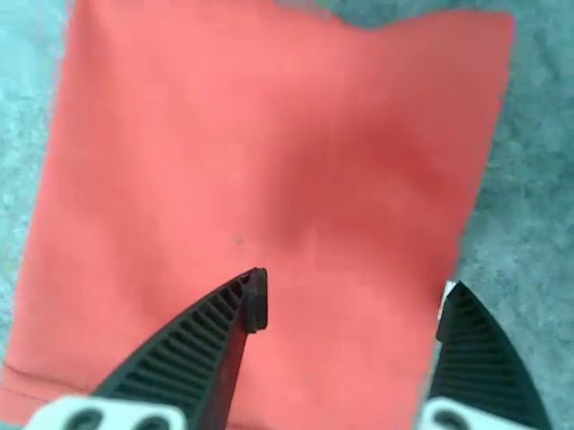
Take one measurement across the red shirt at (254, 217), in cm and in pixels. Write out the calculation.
True size ≈ 17.6 cm
Endpoints: (37, 205), (462, 229)
Apparent size = √((462 - 37)² + (229 - 205)²) = 426 px
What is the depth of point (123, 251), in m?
0.163
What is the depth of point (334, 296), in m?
0.148
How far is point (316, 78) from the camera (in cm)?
14.6
